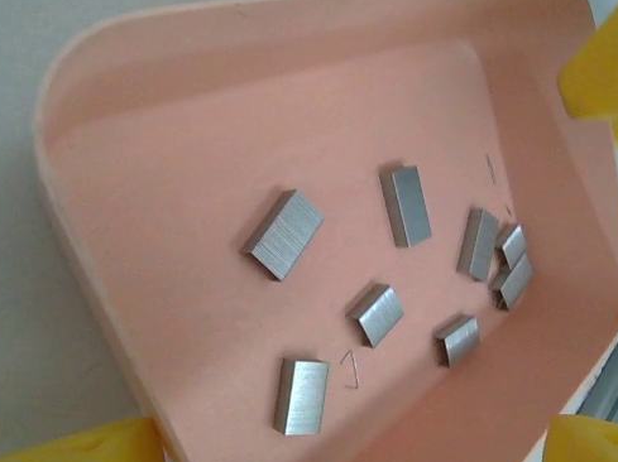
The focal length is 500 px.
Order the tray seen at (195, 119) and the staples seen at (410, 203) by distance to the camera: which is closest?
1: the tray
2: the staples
1
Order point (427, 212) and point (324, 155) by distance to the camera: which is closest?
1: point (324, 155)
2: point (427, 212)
1
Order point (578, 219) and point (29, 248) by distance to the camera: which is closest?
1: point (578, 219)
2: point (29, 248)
2
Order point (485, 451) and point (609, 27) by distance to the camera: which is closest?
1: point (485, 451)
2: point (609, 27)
2
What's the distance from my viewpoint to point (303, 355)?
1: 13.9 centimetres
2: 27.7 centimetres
1
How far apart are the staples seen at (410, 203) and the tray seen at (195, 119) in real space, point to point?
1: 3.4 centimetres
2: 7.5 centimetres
2
